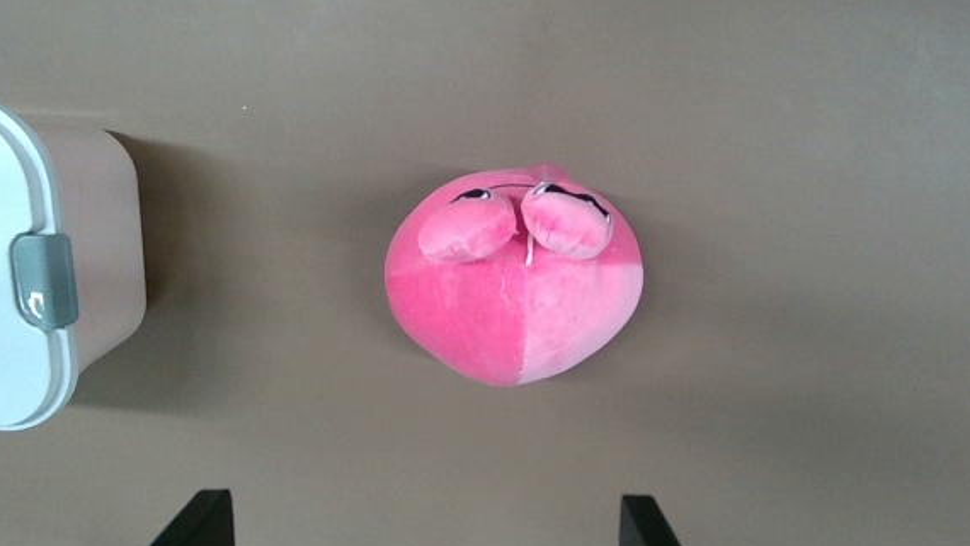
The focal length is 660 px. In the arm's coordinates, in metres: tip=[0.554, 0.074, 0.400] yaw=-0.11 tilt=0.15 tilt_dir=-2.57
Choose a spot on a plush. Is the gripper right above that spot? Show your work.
Plush: at (513, 267)
Spot straight below the gripper: (503, 279)
Error right in the picture ~ 0.007 m
Error up in the picture ~ 0.008 m
Picture right, in the arm's axes = (cos(yaw), sin(yaw)) = (cos(-0.11), sin(-0.11)) = (0.994, -0.110)
Picture up, in the arm's axes = (-sin(yaw), cos(yaw)) = (0.110, 0.994)
Move = error right * picture right + error up * picture up = 0.007 * (0.994, -0.110) + 0.008 * (0.110, 0.994) = (0.008, 0.007) m
Target = tip + move = (0.554, 0.074) + (0.008, 0.007) = (0.562, 0.081) m
Length of the move = sqrt(0.008**2 + 0.007**2) = 0.011 m
Lined up (within 0.02 m)? 0.011 < 0.02, so yes
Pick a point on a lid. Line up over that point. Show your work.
Lid: at (2, 278)
Spot straight below the gripper: (503, 279)
Error right in the picture ~ -0.331 m
Error up in the picture ~ 0.003 m
Picture right, in the arm's axes = (cos(yaw), sin(yaw)) = (cos(-0.11), sin(-0.11)) = (0.994, -0.110)
Picture up, in the arm's axes = (-sin(yaw), cos(yaw)) = (0.110, 0.994)
Move = error right * picture right + error up * picture up = -0.331 * (0.994, -0.110) + 0.003 * (0.110, 0.994) = (-0.329, 0.039) m
Target = tip + move = (0.554, 0.074) + (-0.329, 0.039) = (0.225, 0.113) m
Length of the move = sqrt((-0.329)**2 + 0.039**2) = 0.331 m
Lined up to begin with (within 0.02 m)? 0.331 >= 0.02, so no
